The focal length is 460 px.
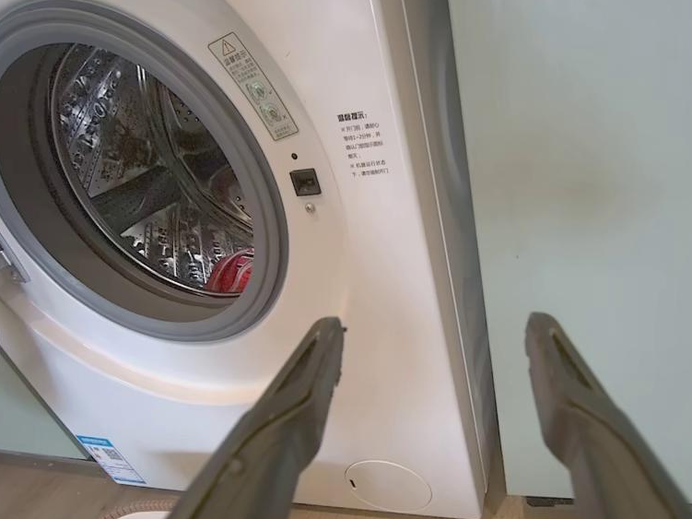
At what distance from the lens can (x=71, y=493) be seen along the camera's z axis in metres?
0.87

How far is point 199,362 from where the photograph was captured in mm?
576

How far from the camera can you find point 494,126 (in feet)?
0.99

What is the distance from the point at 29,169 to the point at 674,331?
2.181 feet

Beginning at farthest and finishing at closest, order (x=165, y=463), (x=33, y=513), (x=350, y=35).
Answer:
(x=33, y=513)
(x=165, y=463)
(x=350, y=35)

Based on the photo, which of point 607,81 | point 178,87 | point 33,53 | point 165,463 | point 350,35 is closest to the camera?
point 607,81

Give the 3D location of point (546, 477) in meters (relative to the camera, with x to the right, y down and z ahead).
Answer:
(0.226, 0.250, 0.478)

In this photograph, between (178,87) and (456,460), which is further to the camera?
(456,460)

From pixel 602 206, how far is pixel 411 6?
7.58 inches

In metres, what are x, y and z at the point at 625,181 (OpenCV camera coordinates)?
(0.198, -0.056, 0.291)

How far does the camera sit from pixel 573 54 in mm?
263

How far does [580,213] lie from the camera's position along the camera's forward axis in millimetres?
313

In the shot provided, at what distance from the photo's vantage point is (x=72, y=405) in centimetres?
69.4

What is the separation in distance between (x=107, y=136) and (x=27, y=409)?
42.4 centimetres

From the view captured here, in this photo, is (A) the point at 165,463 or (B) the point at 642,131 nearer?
(B) the point at 642,131

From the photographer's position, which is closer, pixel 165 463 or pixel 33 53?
pixel 33 53

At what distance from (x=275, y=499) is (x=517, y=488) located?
0.53 meters

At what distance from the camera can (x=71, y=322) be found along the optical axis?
608 millimetres

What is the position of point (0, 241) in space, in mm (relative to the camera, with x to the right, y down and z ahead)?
(-381, -20, 565)

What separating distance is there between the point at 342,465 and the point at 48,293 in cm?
40.7

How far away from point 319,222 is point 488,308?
0.550 feet

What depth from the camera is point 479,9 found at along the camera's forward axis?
10.60 inches

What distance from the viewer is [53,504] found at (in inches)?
33.63
